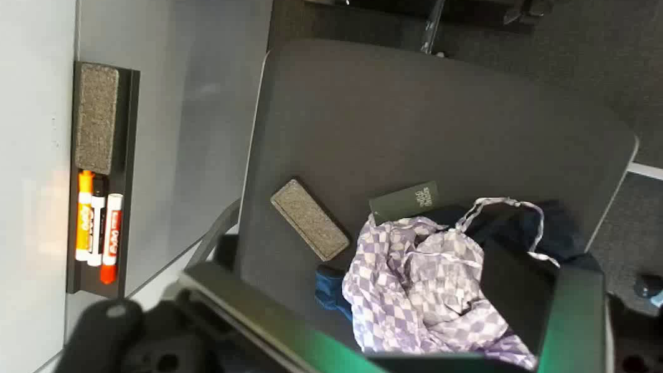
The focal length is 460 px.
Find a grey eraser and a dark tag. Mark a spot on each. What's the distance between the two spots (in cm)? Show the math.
Grey eraser: pixel (311, 218), depth: about 66.7 cm
Dark tag: pixel (404, 202), depth: about 64.6 cm
Difference in the image plane: about 13.2 cm
Depth difference = 66.7 - 64.6 = 2.1 cm
Total distance = sqrt(difference in the image plane^2 + depth difference^2) = sqrt(13.2^2 + 2.1^2) = 13.4 cm
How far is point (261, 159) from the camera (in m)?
0.687
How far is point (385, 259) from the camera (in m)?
0.629
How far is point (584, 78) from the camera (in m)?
1.179
